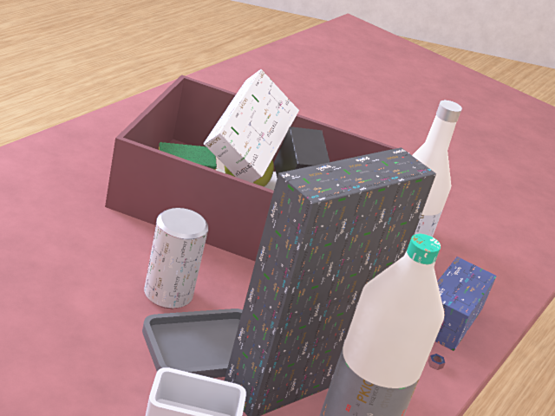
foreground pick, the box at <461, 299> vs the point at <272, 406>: point at <272, 406>
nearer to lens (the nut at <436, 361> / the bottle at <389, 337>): bottle
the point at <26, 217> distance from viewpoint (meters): 1.4
